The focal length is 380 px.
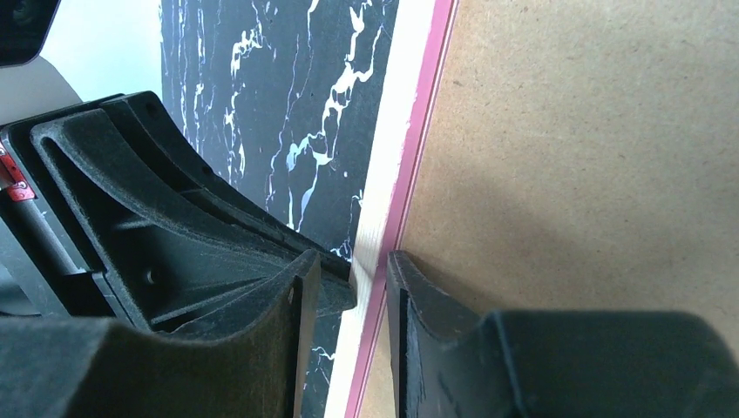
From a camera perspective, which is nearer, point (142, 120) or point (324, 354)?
point (142, 120)

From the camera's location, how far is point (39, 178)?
0.112 meters

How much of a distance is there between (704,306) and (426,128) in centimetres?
8.6

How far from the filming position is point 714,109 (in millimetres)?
74

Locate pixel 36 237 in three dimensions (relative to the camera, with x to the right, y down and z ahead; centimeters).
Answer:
(-10.8, 0.8, 12.1)

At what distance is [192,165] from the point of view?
0.153 meters

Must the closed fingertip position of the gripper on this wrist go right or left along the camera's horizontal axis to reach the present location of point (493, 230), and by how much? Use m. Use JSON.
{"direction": "right", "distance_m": 0.046}

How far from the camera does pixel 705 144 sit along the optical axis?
75mm

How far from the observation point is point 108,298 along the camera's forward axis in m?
0.135

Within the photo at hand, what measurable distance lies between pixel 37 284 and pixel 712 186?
18.7 cm

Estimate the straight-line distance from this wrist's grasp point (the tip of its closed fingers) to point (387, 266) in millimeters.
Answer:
15

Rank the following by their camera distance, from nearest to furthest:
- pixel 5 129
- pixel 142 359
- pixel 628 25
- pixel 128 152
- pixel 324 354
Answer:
pixel 142 359 < pixel 628 25 < pixel 5 129 < pixel 128 152 < pixel 324 354

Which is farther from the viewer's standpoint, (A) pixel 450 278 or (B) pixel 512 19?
(A) pixel 450 278

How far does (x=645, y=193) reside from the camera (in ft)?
0.276

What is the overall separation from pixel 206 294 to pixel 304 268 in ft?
0.172

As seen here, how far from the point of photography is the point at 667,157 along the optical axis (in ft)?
0.264

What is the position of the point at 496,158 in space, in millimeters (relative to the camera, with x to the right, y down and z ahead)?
(37, -16, 111)

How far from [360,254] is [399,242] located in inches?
0.79

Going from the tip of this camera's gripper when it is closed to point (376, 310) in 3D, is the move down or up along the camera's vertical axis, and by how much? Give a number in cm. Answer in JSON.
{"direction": "down", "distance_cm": 2.4}

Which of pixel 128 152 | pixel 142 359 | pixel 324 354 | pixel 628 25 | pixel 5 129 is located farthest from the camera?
pixel 324 354

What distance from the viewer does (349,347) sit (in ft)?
0.585

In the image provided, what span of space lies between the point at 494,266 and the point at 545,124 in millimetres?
45

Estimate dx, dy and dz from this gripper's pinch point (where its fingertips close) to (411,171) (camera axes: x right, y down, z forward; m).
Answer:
(0.023, -0.033, -0.014)

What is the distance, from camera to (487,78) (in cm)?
11.0

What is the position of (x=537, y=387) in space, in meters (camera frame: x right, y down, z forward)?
(0.014, 0.015, 0.032)

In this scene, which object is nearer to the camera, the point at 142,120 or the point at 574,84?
the point at 574,84

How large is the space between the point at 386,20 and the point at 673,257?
12.6 centimetres
